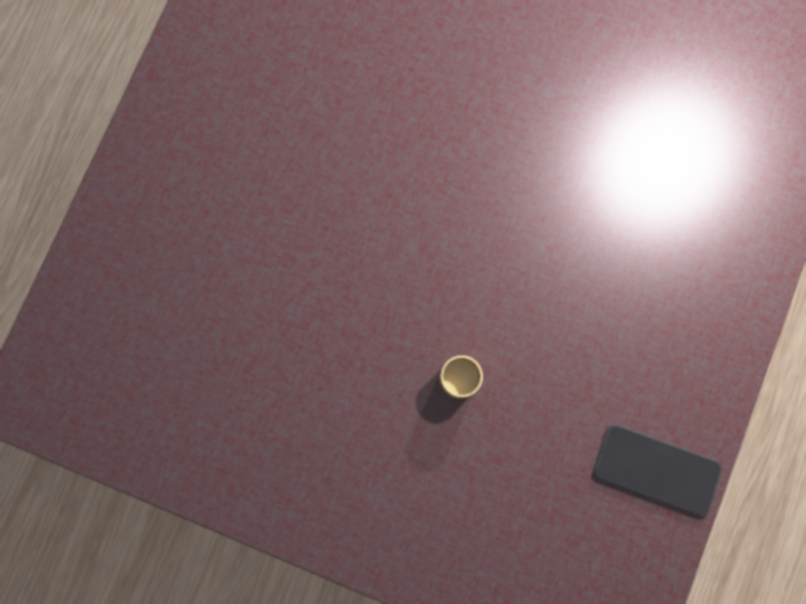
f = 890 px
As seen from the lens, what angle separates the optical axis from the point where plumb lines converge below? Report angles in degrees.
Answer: 8
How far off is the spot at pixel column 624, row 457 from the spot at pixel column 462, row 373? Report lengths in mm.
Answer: 220
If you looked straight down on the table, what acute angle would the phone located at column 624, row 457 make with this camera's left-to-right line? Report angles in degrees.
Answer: 20
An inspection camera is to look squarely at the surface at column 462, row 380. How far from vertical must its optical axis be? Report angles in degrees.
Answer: 0
